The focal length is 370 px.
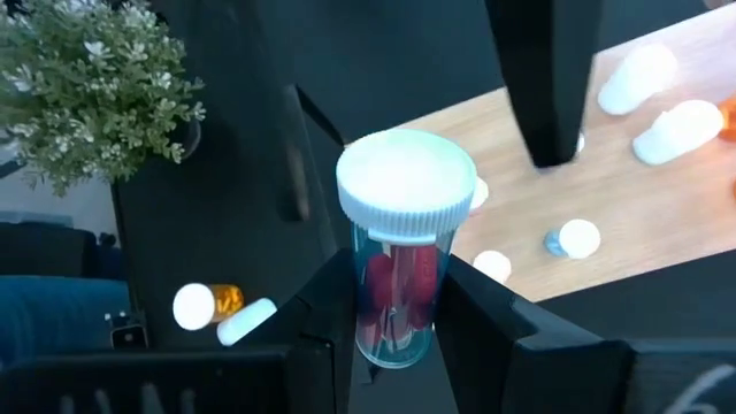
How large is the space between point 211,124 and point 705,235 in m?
0.53

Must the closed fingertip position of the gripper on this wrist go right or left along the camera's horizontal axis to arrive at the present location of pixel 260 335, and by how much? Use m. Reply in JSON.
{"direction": "left", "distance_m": 0.028}

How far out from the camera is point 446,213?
6.4 cm

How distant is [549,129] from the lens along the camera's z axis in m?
0.07

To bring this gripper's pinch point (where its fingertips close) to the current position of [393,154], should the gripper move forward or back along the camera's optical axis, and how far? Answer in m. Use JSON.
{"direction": "back", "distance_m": 0.037}

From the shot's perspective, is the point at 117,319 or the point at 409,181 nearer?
the point at 409,181

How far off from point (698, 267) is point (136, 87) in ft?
1.76

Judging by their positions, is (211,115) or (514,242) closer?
(514,242)

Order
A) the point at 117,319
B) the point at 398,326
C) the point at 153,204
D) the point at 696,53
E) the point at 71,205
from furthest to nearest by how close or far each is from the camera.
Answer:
1. the point at 71,205
2. the point at 153,204
3. the point at 117,319
4. the point at 696,53
5. the point at 398,326

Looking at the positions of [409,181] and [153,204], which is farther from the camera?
[153,204]

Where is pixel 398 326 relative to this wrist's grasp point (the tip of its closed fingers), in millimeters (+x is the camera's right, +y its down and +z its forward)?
(-3, 9, -23)

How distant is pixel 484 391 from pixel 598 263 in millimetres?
301

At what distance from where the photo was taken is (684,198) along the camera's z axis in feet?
1.00

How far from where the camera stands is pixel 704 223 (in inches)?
11.79

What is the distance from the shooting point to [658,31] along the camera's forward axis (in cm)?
33.2

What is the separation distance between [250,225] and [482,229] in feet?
0.88

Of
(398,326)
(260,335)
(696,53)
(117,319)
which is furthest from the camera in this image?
(117,319)

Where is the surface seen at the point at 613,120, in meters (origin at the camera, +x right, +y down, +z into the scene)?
(0.220, -0.075, 0.329)

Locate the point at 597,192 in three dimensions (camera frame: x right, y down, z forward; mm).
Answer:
(201, -10, 323)

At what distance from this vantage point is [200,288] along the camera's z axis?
1.248ft

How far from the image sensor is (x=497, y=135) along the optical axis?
0.35 metres

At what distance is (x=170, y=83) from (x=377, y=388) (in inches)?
14.36

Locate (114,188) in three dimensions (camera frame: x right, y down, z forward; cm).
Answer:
(-35.0, -2.3, 51.4)

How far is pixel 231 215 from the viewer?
1.508ft

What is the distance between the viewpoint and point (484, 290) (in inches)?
3.03

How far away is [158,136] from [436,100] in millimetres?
292

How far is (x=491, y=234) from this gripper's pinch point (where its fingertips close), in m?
0.25
